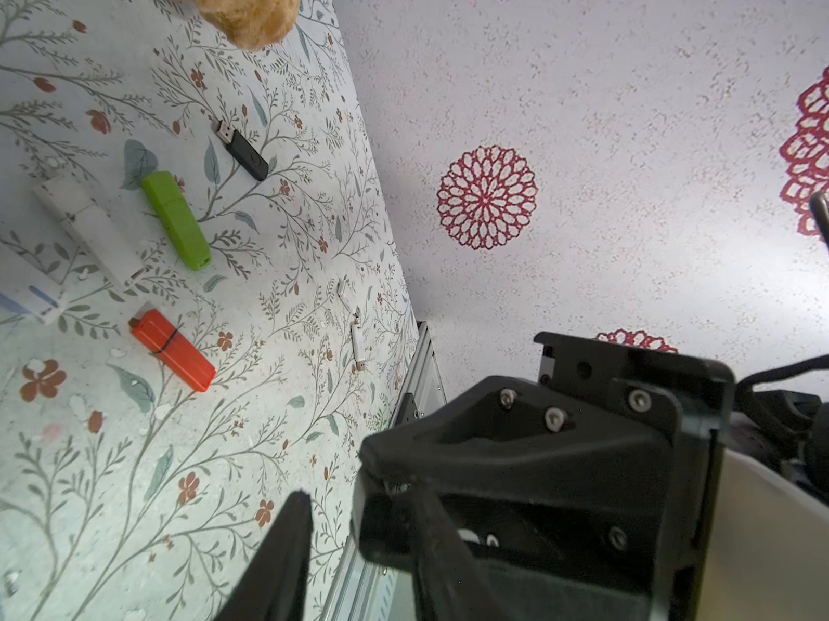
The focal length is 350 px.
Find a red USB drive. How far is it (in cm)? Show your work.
Position in the image: (152, 330)
Opposite edges: (140, 318), (210, 382)
Span in pixels = √((210 - 140)² + (382 - 318)²) = 95 px
Physical span ≈ 5.2 cm
Depth = focal length × physical span / span in pixels = 350 × 5.2 / 95 = 19.2 cm
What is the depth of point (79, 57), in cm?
17.6
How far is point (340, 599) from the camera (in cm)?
31.2
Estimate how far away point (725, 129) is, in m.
0.520
